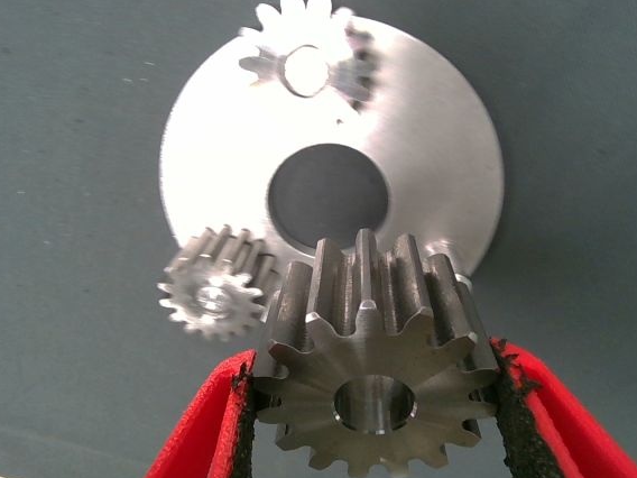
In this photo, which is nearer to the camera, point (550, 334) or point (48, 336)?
point (550, 334)

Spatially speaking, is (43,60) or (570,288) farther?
(570,288)

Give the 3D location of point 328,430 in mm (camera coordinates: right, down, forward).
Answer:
(2, 39, 87)

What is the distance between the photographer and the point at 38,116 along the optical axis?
6.98 inches

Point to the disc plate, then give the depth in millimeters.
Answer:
(444,125), 158 millimeters

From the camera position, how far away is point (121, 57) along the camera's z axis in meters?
0.164

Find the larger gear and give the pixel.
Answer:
[372,360]

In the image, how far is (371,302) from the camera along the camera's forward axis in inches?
3.03

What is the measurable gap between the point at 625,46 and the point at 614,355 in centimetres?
14.2

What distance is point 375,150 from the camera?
0.164 meters

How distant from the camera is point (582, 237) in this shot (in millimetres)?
178

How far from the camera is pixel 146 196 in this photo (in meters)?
0.188

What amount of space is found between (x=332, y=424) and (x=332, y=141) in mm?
107

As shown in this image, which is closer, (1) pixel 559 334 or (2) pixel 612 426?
(1) pixel 559 334

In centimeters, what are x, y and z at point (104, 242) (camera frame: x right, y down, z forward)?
(-9.8, 0.2, 20.1)

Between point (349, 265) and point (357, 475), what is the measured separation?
0.046 metres

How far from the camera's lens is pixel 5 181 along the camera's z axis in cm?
19.3

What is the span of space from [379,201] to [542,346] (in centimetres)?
11.1

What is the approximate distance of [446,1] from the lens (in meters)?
0.146
